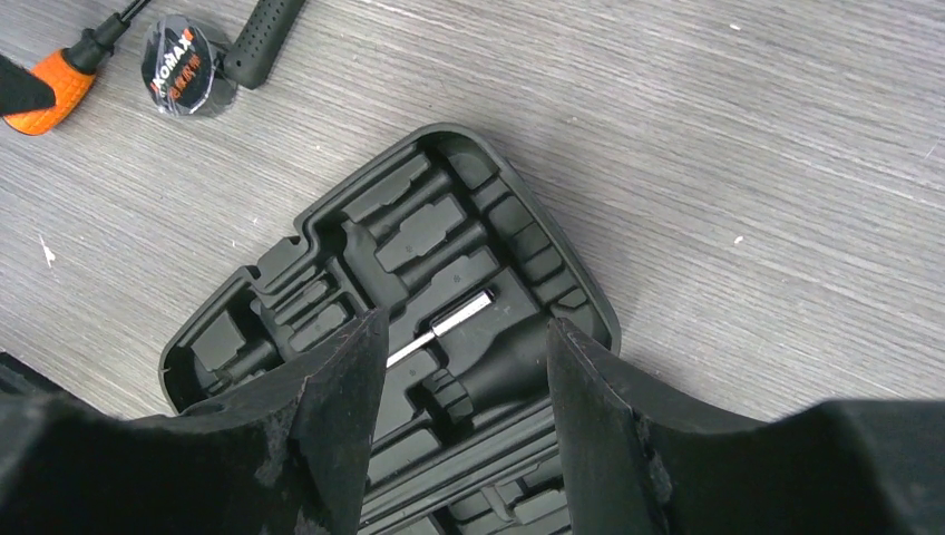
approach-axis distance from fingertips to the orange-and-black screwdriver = 20 cm
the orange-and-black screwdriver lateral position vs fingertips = 25 cm to the left
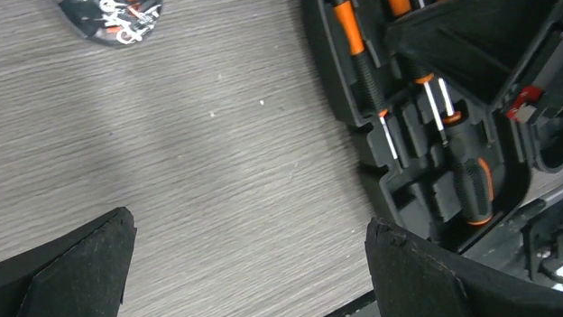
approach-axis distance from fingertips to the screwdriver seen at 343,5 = 15 cm
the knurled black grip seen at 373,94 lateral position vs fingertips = 8 cm to the right
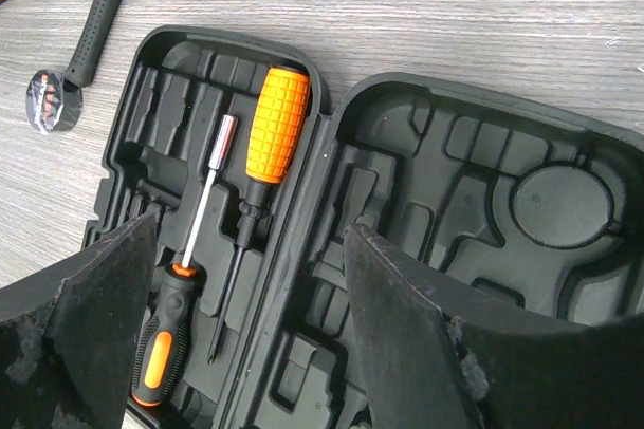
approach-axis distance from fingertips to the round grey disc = 3 cm
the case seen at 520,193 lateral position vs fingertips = 12 cm to the right
